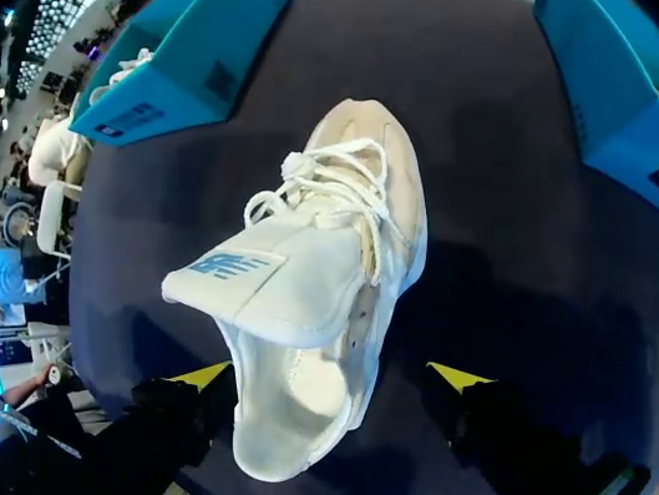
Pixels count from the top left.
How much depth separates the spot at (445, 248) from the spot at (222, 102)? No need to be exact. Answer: 68 millimeters
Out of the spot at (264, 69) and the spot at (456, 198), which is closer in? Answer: the spot at (456, 198)
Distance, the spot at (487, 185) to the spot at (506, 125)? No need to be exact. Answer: 74 millimeters
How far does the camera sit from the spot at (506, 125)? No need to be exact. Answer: 193 millimeters
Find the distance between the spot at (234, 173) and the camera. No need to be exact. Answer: 278 millimeters
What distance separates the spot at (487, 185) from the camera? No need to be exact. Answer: 196 millimeters
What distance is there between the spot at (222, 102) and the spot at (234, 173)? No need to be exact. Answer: 101 millimeters
